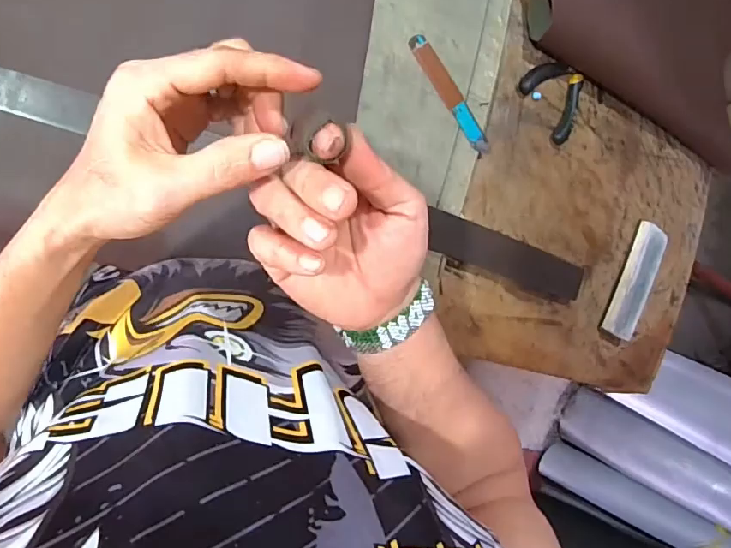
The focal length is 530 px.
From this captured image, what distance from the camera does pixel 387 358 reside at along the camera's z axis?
346mm

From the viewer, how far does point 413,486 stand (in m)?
0.269

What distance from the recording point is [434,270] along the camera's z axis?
0.623 m

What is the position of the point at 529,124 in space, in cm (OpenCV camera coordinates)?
(22.9, -19.0, 66.9)

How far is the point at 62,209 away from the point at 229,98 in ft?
0.360

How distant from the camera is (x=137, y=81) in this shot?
210 millimetres

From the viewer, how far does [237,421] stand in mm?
251

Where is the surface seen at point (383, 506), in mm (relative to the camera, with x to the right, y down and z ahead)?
(14, 113, 239)

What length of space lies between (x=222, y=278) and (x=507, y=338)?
17.78 inches

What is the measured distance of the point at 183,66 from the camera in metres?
0.212

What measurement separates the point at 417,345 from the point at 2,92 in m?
0.459

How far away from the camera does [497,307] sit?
698 mm

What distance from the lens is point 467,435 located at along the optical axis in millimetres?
382

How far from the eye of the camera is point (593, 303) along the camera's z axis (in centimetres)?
77.6

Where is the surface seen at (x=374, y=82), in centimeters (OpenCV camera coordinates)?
(1.6, -20.8, 55.7)

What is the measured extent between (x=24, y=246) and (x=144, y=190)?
0.089 meters

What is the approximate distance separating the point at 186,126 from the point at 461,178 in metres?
0.413
